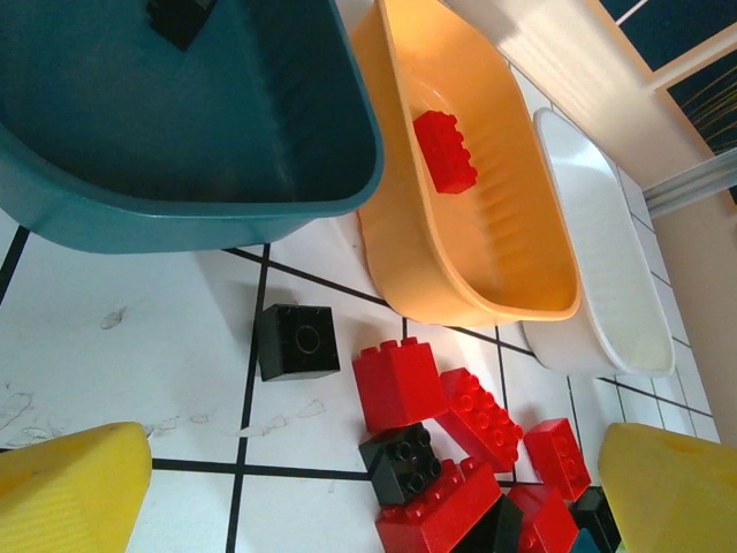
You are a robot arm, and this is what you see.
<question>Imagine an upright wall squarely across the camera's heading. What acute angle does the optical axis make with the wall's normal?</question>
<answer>44°</answer>
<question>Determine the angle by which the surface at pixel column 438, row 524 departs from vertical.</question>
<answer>88°</answer>
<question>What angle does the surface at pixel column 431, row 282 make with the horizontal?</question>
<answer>77°</answer>
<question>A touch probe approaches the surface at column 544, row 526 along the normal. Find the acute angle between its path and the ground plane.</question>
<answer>88°</answer>
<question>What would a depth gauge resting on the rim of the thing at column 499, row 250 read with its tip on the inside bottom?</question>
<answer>63 mm</answer>
